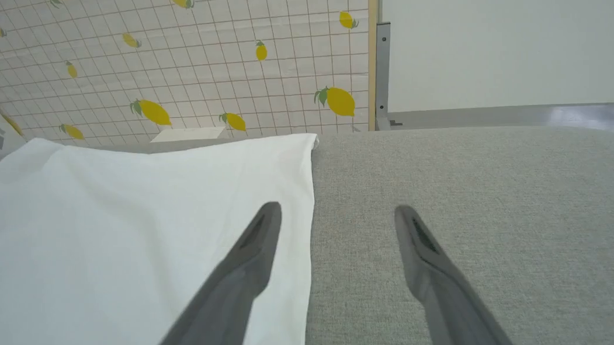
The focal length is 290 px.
[INFO] range to the garment @ (117, 233): 24 centimeters
[INFO] camera depth of pixel (10, 225): 27 centimeters
[INFO] the garment @ (117, 233) to the plain white wall panel @ (537, 41) dist: 113 centimeters
[INFO] camera proximity pixel (326, 105) vs pixel (307, 155): pixel (307, 155)
[INFO] pixel (233, 16) ↔ pixel (307, 155) distance: 63 centimeters
[INFO] the plain white wall panel @ (537, 41) camera range: 82 centimeters
[INFO] depth reading for pixel (233, 16): 75 centimeters
[INFO] closest between pixel (106, 312) and pixel (200, 51): pixel (106, 312)
